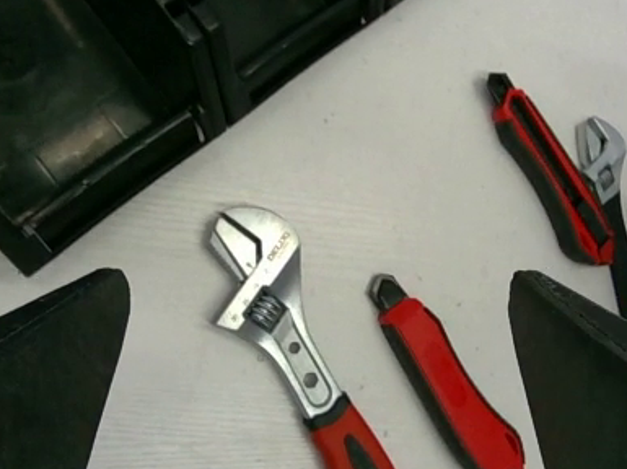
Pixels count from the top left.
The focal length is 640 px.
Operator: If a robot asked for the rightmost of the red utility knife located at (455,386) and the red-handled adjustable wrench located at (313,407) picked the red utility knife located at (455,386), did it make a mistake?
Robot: No.
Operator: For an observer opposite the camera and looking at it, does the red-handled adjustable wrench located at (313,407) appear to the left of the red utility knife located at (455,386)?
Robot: No.
